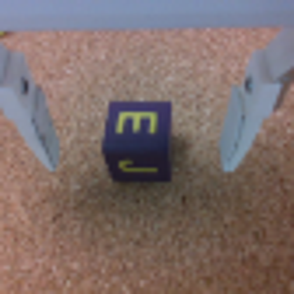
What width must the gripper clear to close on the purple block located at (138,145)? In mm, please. 32 millimeters
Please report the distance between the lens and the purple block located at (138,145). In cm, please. 18.3 centimeters
